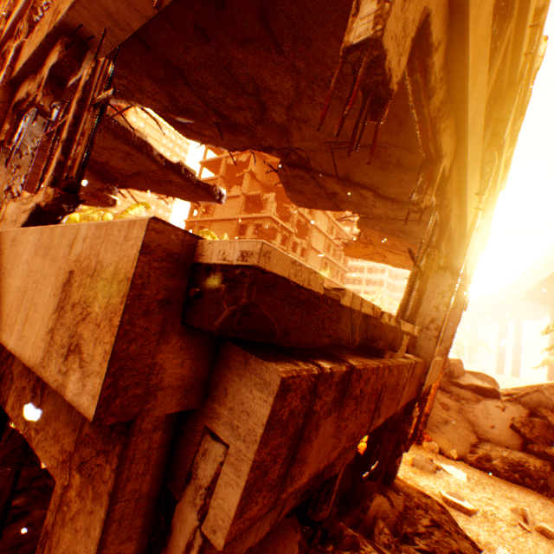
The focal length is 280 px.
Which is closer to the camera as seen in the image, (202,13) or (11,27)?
(202,13)

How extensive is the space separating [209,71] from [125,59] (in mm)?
1111

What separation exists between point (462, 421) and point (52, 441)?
11.8 m

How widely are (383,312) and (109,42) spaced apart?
401cm

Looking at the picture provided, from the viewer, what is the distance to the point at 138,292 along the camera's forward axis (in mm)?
929

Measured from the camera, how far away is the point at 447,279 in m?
5.02

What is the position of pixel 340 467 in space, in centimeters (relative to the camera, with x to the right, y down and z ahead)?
(56, 169, 246)

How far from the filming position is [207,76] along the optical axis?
3.55 m

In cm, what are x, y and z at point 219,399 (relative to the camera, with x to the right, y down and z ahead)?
(-24, 52, 118)

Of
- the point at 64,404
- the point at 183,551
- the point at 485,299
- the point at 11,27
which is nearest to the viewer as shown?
the point at 183,551

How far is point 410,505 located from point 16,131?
841 cm

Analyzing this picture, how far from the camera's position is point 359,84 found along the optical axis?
3.94ft

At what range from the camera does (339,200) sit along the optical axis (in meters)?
6.06

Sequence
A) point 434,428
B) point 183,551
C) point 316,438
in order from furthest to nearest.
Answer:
point 434,428, point 316,438, point 183,551

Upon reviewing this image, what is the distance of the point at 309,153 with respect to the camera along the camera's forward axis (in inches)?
183

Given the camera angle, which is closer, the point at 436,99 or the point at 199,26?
the point at 436,99

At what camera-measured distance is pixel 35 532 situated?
2473 millimetres

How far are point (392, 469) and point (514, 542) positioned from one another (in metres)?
2.46

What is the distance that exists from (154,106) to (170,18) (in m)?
1.66

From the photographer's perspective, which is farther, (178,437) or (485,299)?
(485,299)

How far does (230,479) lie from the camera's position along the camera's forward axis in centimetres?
106

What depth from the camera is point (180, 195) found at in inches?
304

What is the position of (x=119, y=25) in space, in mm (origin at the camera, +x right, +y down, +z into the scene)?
(-1592, -2548, 2807)
